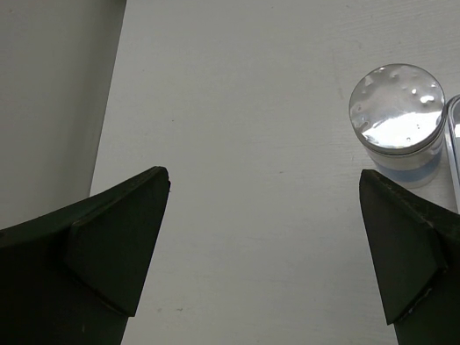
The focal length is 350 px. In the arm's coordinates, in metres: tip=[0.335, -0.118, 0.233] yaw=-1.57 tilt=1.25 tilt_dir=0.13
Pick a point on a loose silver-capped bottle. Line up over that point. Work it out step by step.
Loose silver-capped bottle: at (397, 112)
Going straight down, the gripper lands at: (348, 224)
Offset right in the picture ≈ 0.058 m
Offset up in the picture ≈ 0.050 m
Picture right, in the arm's axes = (cos(yaw), sin(yaw)) = (cos(-1.57), sin(-1.57)) = (0.001, -1.000)
Picture up, in the arm's axes = (-sin(yaw), cos(yaw)) = (1.000, 0.001)
Move = offset right × picture right + offset up × picture up = 0.058 × (0.001, -1.000) + 0.050 × (1.000, 0.001) = (0.050, -0.058) m
New position = tip + move = (0.335, -0.118) + (0.050, -0.058) = (0.385, -0.176) m
Distance to move = √(0.050² + (-0.058)²) = 0.077 m
Lined up already (within 0.02 m)? 0.077 ≥ 0.02, so no
